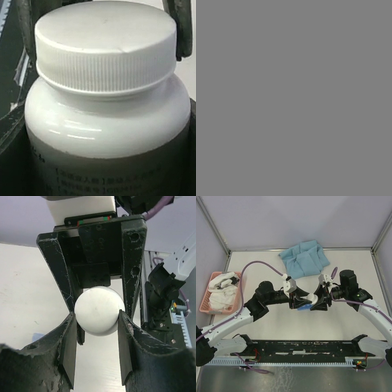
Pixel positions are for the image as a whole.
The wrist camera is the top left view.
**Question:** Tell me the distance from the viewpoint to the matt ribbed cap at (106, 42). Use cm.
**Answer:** Looks like 8.0 cm.

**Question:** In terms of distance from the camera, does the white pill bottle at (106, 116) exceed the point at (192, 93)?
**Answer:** No.

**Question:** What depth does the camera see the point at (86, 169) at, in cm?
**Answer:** Approximately 9.0 cm.

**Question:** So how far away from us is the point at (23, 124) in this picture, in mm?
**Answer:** The point at (23, 124) sits about 106 mm away.

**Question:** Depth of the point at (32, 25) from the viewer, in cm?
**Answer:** 10.0 cm.

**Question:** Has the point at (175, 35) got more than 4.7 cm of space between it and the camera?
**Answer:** Yes.

